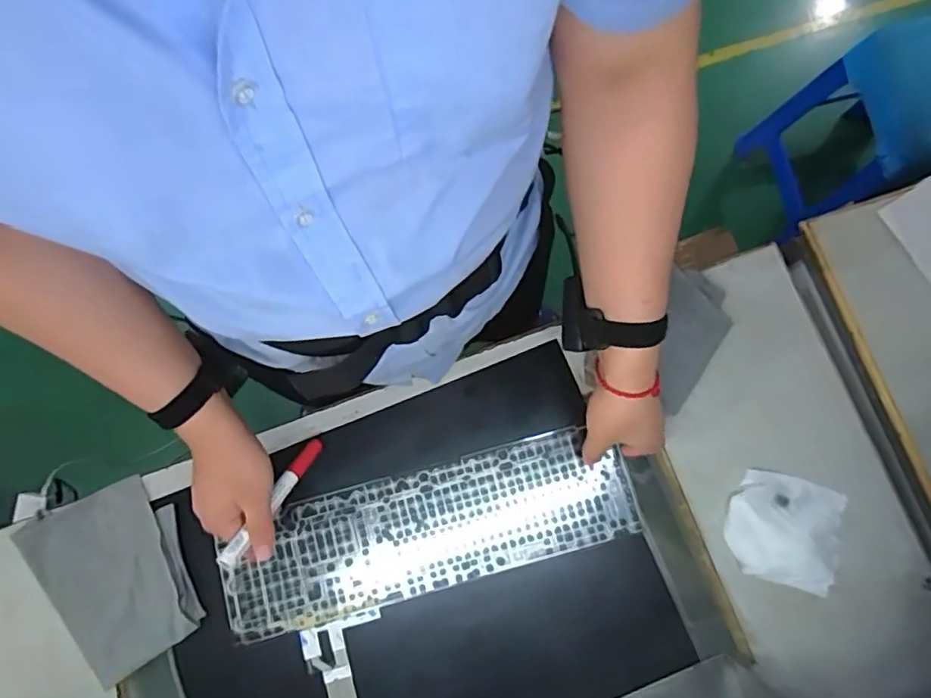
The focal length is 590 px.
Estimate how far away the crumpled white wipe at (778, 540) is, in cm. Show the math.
Edge pixels: (726, 513), (837, 547)
Real size across the line of sight ≈ 11.7 cm
Apparent size = √((837 − 726)² + (547 − 513)²) = 116 px
Distance = focal length × real size / apparent size = 590 × 11.7 / 116 = 59.5 cm
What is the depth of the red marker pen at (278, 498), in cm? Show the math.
Edge pixels: (322, 442), (220, 567)
Real size across the line of sight ≈ 15.4 cm
Apparent size = √((322 − 220)² + (567 − 442)²) = 161 px
Distance = focal length × real size / apparent size = 590 × 15.4 / 161 = 56.4 cm
